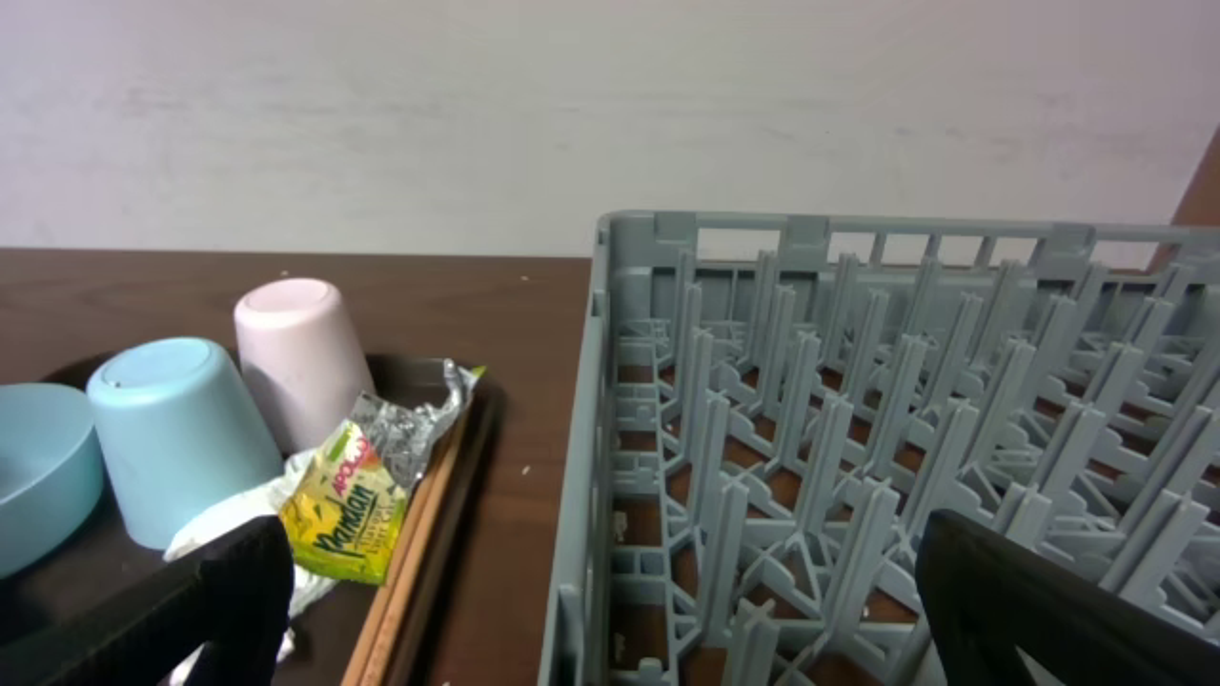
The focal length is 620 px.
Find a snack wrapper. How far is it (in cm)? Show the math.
Location: (345, 507)
Opposite edges: (329, 438), (419, 480)
Size in the image = √((419 − 329)² + (480 − 438)²) = 99 px
True size ≈ 5.0 cm
Depth = focal length × true size / size in the image = 620 × 5.0 / 99 = 31.3 cm
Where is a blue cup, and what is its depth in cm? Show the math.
Location: (187, 446)
Opposite edges: (130, 350), (210, 504)
Size in the image = √((210 − 130)² + (504 − 350)²) = 174 px
True size ≈ 8.3 cm
Depth = focal length × true size / size in the image = 620 × 8.3 / 174 = 29.6 cm
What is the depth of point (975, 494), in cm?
30.2
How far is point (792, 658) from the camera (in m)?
0.244
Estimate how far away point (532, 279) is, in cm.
57.2
